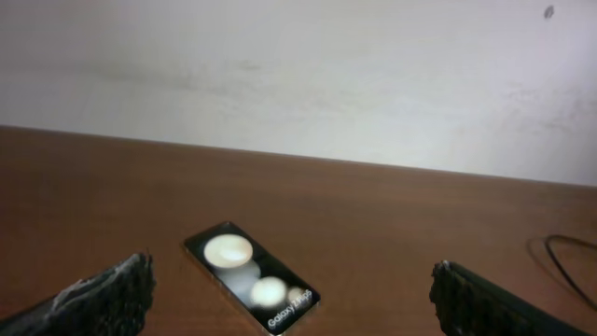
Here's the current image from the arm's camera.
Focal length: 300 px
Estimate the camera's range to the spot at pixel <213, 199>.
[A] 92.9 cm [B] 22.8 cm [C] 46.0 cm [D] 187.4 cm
[C] 46.0 cm
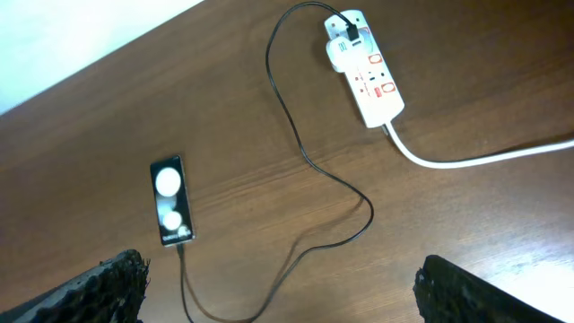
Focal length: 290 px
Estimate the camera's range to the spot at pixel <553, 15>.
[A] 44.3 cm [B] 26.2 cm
[A] 44.3 cm
